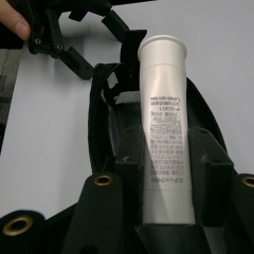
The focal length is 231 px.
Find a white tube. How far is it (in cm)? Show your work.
Position in the image: (164, 127)
Endpoints: (144, 130), (187, 129)
Size in pixels = sqrt((187 - 144)**2 + (130 - 129)**2) = 43 px
Physical size ~ 1.8 cm
Distance = focal length * physical size / size in pixels = 231 * 1.8 / 43 = 9.7 cm
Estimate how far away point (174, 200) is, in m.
0.083
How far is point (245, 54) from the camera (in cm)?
30.2
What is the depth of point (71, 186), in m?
0.199
